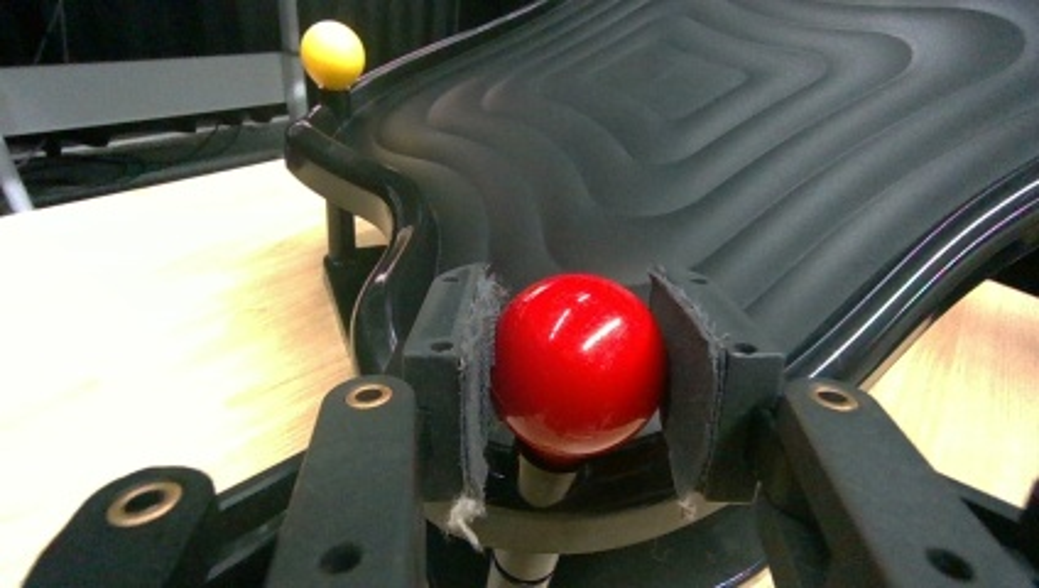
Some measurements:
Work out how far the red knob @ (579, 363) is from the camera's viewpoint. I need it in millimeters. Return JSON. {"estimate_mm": 82}
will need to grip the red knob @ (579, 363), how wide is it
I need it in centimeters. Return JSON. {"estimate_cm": 2.8}
